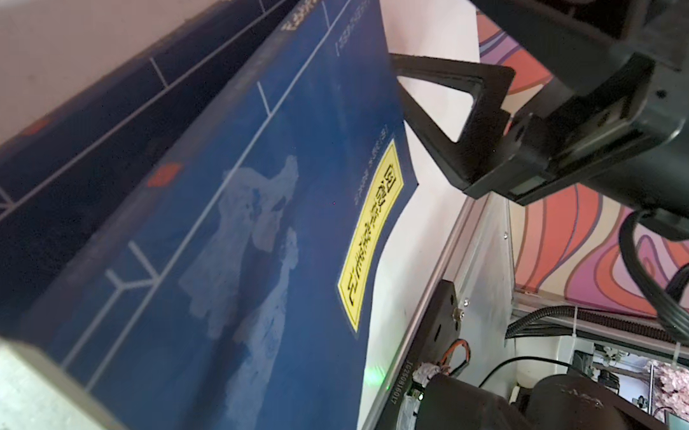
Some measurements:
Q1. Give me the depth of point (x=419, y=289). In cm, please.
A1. Around 34.1 cm.

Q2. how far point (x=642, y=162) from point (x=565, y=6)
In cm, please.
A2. 7.7 cm

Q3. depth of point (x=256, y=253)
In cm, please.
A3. 10.8 cm from the camera.

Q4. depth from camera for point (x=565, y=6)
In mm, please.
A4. Maybe 127 mm.

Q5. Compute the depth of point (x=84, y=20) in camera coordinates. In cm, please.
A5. I'd say 10.5 cm.

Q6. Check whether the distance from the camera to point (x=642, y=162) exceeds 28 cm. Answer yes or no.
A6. No

